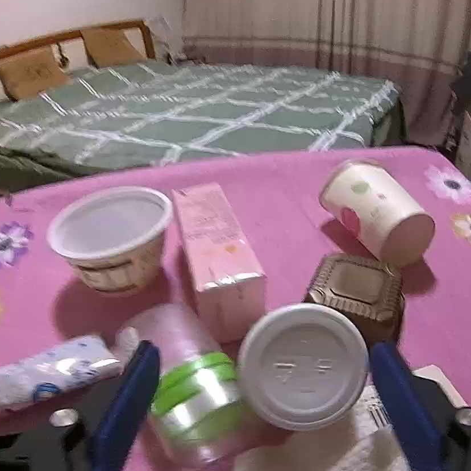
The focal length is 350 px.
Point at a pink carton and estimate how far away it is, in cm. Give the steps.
Position in the image: (228, 275)
Endpoints: (189, 269), (254, 255)
Size in the image = sqrt((254 - 189)^2 + (269 - 255)^2) = 66 px
Physical size: about 4.0 cm
Distance = focal length * physical size / size in the image = 350 * 4.0 / 66 = 21.2 cm
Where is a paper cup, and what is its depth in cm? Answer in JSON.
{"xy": [360, 193], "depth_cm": 27.6}
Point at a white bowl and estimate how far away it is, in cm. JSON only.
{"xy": [111, 234], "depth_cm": 27.7}
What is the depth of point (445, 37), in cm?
213.5
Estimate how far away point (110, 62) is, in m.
2.098
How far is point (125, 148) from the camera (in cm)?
98.8
